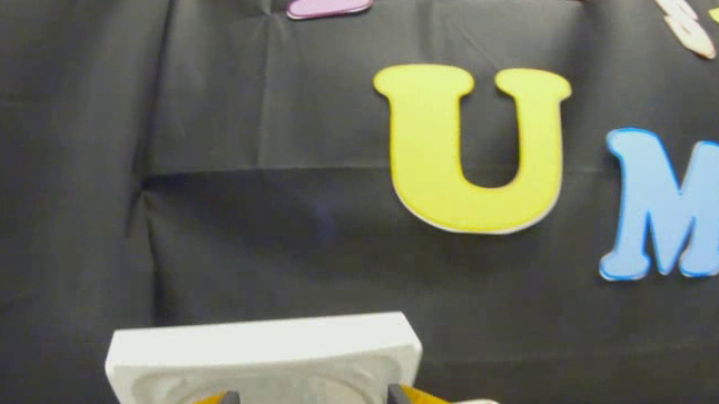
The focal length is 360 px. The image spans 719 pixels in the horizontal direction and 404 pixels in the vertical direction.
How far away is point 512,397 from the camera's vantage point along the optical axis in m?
0.574

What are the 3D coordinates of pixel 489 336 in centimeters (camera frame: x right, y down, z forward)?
(25.3, 27.8, 59.5)

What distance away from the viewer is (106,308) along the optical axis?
56.8cm

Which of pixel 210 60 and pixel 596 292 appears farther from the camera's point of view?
pixel 210 60

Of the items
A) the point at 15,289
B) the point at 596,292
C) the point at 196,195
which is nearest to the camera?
the point at 15,289

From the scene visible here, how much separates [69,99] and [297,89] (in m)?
0.493

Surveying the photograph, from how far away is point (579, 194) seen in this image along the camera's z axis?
1.854ft

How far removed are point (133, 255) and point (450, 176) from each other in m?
0.683

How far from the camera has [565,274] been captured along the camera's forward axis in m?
0.571

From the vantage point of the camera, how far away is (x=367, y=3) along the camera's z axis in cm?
67.5

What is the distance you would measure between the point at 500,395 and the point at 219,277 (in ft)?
2.136

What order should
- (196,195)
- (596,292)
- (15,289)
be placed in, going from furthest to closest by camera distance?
(196,195)
(596,292)
(15,289)

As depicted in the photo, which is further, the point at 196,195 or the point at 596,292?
the point at 196,195

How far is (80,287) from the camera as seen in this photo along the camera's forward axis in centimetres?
52.2

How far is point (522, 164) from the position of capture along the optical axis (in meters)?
0.580

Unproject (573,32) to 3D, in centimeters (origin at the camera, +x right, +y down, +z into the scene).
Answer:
(45.7, -40.4, 55.6)

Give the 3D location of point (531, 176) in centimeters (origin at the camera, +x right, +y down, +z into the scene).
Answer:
(30.4, -5.6, 57.3)

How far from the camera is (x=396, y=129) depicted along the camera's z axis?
2.082 ft

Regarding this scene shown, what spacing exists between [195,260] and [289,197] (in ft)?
0.868

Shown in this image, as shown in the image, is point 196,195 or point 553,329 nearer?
point 553,329

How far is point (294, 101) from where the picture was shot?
68.9 cm

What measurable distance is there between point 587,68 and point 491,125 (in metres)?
0.272

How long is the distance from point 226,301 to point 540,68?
827 millimetres
